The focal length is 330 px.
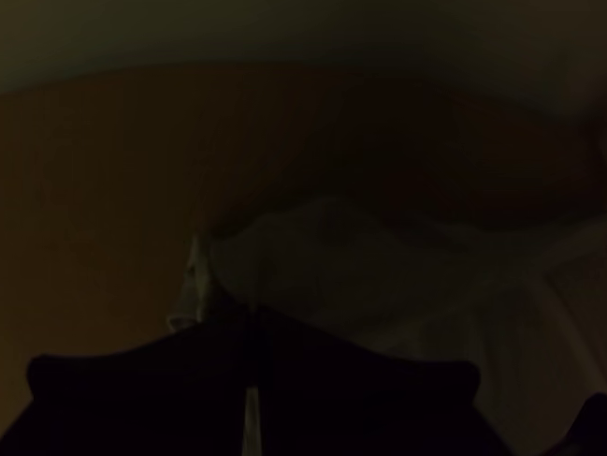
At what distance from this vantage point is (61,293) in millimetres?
181

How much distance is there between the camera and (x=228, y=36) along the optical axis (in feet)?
0.980

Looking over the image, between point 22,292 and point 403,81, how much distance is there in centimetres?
45.4

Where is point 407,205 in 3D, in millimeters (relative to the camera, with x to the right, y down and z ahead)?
(93, -20, 279)

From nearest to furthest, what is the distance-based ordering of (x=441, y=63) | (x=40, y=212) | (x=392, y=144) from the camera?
(x=40, y=212)
(x=392, y=144)
(x=441, y=63)

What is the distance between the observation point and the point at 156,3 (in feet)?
0.773

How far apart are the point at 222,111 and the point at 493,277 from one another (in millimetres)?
277

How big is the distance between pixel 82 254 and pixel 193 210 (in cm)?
9.2

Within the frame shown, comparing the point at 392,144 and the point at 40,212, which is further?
the point at 392,144

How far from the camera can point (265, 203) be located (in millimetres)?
248

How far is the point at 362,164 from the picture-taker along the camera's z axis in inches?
11.30

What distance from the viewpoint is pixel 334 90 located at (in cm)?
32.4

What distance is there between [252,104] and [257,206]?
0.366ft

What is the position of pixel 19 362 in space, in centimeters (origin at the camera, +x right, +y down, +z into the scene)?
(-20.0, 10.1, 15.0)

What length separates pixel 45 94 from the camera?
250 millimetres

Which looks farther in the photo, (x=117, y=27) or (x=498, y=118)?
(x=498, y=118)

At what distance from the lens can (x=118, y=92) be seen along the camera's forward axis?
0.266 metres

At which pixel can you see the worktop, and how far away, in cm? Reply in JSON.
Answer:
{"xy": [58, 205], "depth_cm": 20.7}

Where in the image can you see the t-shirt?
[376, 271]
